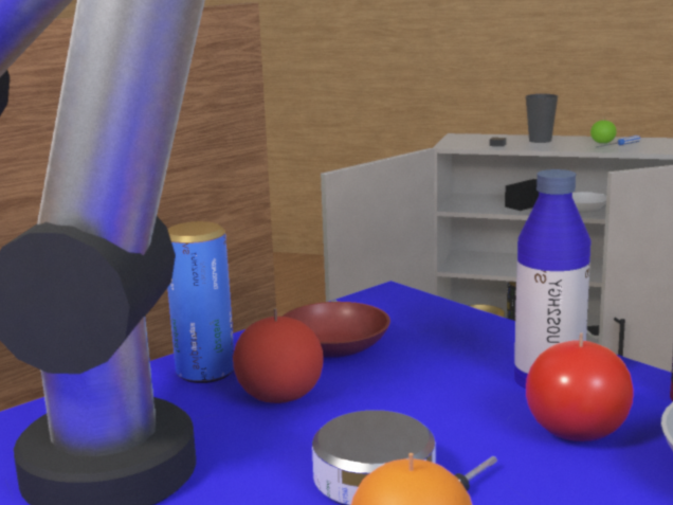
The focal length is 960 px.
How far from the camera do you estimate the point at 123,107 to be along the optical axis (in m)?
0.574

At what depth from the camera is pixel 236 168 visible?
119.4 centimetres

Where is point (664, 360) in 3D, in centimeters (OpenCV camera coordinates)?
(75.0, 24.7, 221.5)

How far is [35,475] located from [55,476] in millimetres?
16

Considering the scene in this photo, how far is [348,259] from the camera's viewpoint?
2.228m

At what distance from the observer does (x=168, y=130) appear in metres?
0.603

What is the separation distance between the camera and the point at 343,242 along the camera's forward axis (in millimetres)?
2206

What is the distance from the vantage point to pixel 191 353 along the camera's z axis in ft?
2.706

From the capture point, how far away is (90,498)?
0.629 metres

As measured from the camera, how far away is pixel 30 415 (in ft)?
2.587

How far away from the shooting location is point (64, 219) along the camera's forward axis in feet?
1.969

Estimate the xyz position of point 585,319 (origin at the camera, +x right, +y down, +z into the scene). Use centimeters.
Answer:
(20.4, 5.5, 79.0)

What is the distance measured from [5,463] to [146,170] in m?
0.271

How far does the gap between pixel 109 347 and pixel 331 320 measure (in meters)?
0.361

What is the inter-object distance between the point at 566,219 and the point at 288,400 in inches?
10.42

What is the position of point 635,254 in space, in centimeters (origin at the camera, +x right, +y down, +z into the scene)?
(65.2, 0.5, 211.2)
